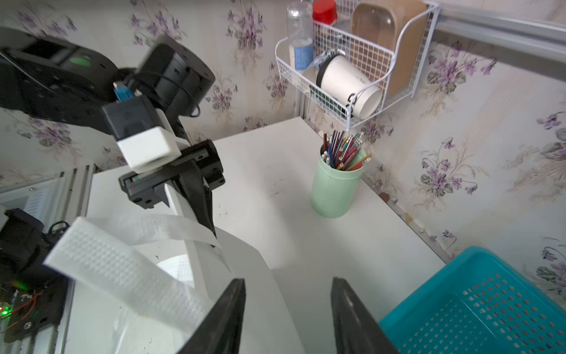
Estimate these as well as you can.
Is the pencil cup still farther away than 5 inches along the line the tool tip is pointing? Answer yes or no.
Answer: yes
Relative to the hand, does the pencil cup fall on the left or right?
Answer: right
